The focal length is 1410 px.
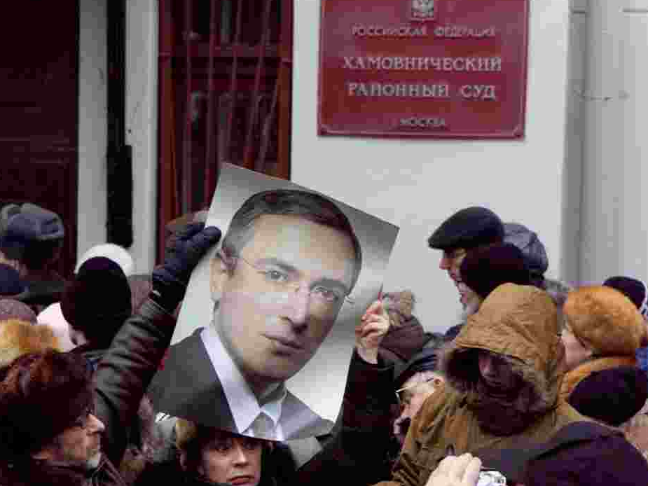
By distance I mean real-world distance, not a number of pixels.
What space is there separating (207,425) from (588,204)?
15.4 feet

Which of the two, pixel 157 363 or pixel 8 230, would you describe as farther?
pixel 8 230

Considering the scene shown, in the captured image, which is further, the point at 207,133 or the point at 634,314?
the point at 207,133

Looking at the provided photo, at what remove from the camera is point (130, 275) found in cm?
639

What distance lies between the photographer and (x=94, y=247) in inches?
268

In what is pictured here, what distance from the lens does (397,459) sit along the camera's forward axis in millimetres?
4168

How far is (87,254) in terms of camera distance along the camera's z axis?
6.54 meters

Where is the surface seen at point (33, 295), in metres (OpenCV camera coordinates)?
(-1.26, 0.23, 6.10)

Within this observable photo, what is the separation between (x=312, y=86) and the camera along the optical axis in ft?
25.1

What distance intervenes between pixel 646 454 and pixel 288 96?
4.36m

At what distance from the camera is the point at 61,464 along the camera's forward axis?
341 centimetres

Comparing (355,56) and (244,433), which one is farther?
(355,56)

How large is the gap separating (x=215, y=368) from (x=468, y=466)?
1.12m

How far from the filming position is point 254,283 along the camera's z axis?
156 inches

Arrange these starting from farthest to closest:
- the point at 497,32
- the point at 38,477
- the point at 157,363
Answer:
1. the point at 497,32
2. the point at 157,363
3. the point at 38,477

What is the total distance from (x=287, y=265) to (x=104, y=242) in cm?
416

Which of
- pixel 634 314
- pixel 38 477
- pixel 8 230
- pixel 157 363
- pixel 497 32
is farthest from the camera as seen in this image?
pixel 497 32

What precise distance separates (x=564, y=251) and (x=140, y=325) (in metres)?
4.43

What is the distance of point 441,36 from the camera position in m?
7.54

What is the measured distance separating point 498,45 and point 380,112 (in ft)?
2.37

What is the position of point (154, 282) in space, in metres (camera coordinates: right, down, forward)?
(-0.48, 0.11, 3.95)

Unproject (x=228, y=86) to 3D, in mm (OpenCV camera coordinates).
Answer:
(-550, -898, 8081)

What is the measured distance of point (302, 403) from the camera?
4000 mm
